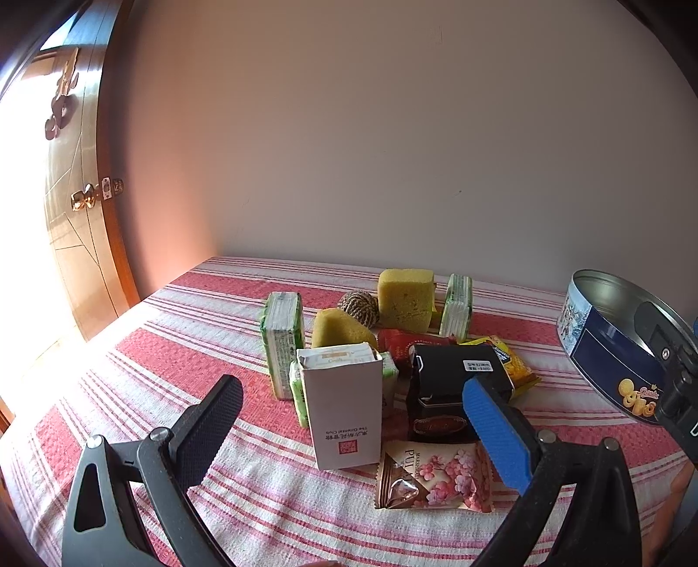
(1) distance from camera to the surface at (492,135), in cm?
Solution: Maybe 29.1 centimeters.
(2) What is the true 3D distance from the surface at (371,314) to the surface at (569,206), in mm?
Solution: ~351 millimeters
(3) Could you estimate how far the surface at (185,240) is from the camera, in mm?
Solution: 572 millimeters or so.
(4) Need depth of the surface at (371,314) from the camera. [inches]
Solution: Close to 11.5 inches.
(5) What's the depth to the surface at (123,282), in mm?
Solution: The surface at (123,282) sits about 555 millimeters away.
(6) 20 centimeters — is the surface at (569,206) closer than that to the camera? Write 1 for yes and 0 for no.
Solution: 0
